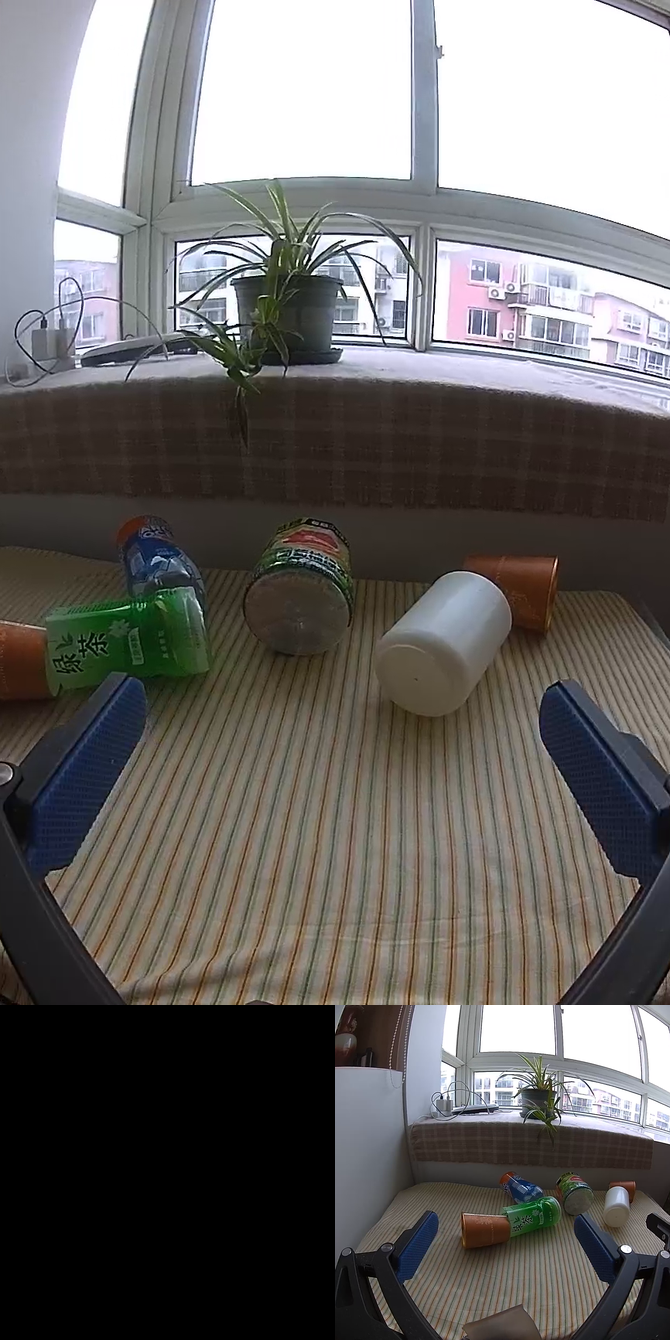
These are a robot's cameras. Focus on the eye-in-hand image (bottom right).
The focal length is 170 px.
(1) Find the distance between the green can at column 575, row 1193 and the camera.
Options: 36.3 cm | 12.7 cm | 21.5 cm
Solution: 36.3 cm
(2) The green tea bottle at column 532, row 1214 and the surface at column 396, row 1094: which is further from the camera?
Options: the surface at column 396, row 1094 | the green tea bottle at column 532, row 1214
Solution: the surface at column 396, row 1094
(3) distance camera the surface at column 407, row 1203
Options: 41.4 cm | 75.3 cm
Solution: 41.4 cm
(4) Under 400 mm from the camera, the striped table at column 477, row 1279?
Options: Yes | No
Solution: Yes
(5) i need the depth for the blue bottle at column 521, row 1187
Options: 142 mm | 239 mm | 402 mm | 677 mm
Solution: 402 mm
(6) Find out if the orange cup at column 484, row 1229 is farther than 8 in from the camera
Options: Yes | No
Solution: Yes
